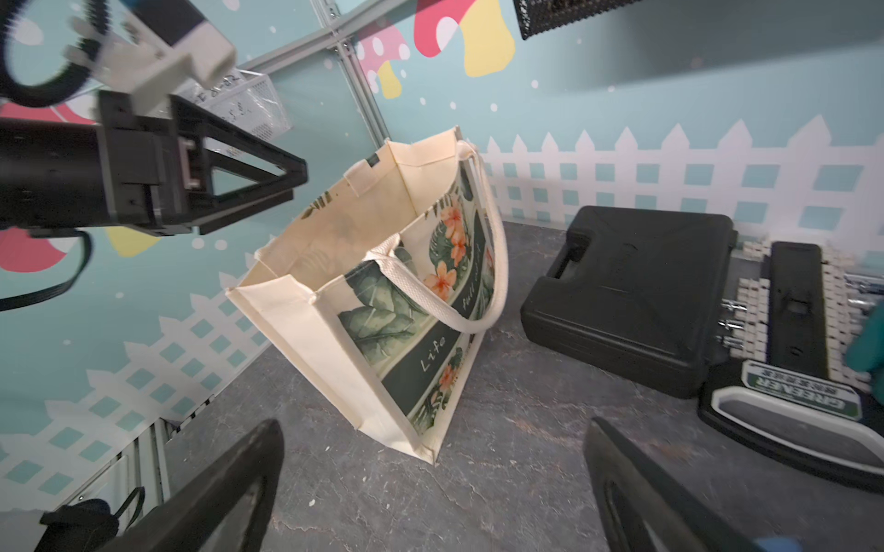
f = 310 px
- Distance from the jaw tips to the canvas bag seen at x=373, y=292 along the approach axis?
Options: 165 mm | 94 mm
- 165 mm
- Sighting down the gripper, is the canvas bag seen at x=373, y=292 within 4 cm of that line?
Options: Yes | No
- No
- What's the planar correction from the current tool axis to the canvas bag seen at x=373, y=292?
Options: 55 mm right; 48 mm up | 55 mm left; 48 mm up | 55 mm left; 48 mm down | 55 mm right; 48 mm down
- 55 mm left; 48 mm down
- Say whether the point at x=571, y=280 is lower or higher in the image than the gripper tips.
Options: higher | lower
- higher
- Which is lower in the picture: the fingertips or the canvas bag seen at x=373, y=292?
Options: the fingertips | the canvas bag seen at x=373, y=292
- the fingertips
